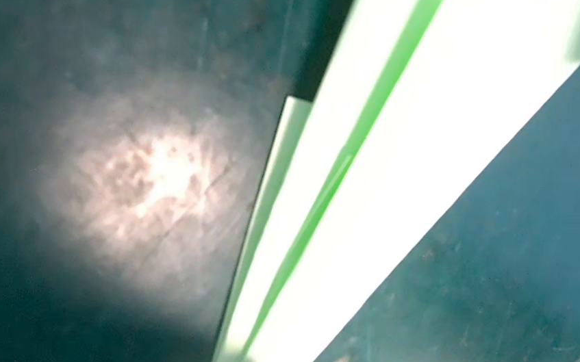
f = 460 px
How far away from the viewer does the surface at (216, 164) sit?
3.0 inches

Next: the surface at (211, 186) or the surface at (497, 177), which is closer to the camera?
the surface at (211, 186)

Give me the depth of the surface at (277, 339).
4.0 inches

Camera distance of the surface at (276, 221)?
3.5 inches

